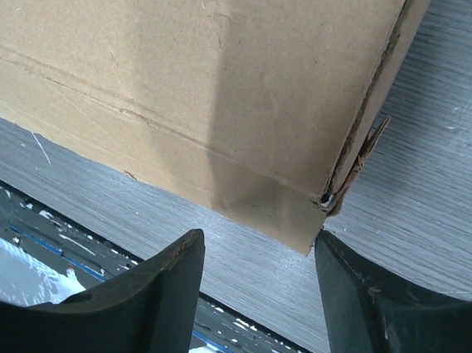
**How far ahead along the tool axis is the box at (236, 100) from the TCP? (Unit: metres) Round it.**
0.02 m.

